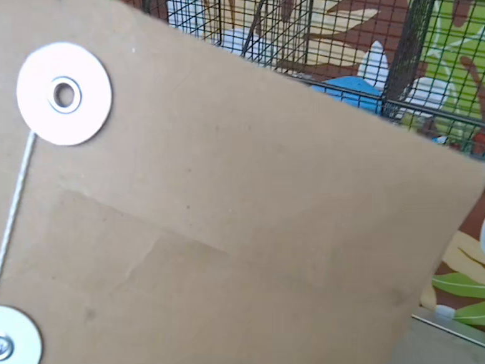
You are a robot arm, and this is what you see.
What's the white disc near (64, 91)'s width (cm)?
2.6cm
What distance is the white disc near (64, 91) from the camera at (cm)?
11.6cm
